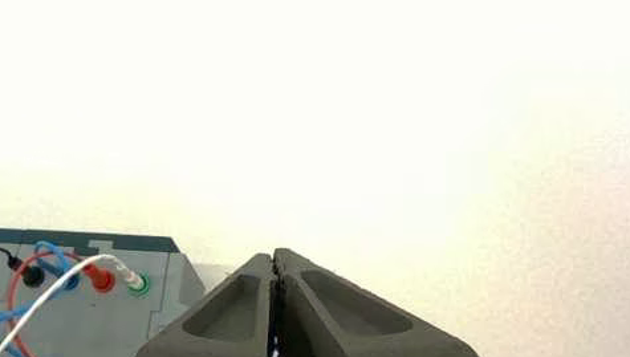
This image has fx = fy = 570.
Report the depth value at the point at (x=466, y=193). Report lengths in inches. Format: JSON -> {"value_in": 14.8}
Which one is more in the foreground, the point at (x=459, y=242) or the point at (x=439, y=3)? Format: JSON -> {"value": "point at (x=459, y=242)"}
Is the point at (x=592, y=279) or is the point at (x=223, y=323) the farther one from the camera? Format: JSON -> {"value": "point at (x=592, y=279)"}
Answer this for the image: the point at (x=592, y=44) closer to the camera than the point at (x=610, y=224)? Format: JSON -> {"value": false}
